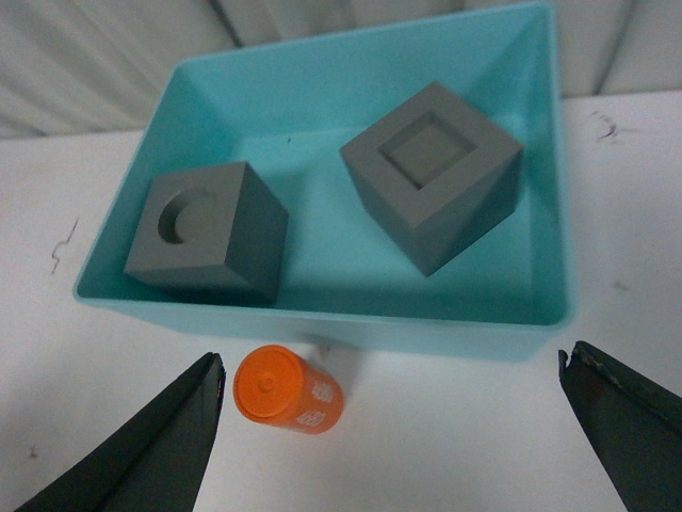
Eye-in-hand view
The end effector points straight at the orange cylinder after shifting 1.8 in to the left and 4.7 in down.
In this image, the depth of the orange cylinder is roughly 9.7 in.
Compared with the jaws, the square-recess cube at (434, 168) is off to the right.
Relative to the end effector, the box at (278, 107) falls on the left.
